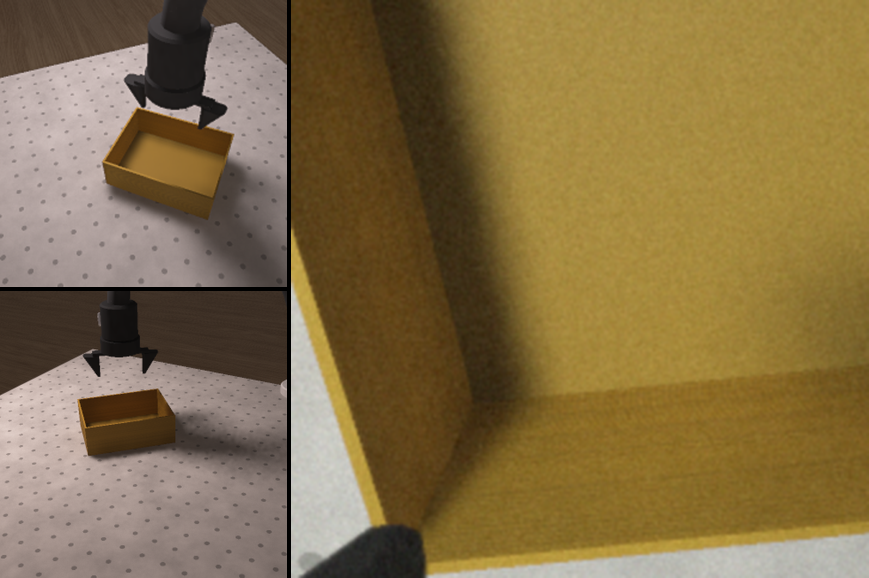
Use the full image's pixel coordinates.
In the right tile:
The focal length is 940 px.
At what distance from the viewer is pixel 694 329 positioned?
0.237 meters

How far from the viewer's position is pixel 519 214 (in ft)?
0.755

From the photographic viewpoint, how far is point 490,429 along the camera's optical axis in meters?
0.243

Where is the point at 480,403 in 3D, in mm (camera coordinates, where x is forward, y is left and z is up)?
(255, 25, -29)

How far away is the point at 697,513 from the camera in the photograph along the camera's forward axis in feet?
0.650

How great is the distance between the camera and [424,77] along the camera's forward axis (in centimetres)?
21.8

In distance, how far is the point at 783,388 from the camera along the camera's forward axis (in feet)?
0.763

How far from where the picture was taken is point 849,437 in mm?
210

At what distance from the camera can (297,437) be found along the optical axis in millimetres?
272

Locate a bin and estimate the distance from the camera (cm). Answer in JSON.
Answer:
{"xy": [793, 156], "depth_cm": 21.3}
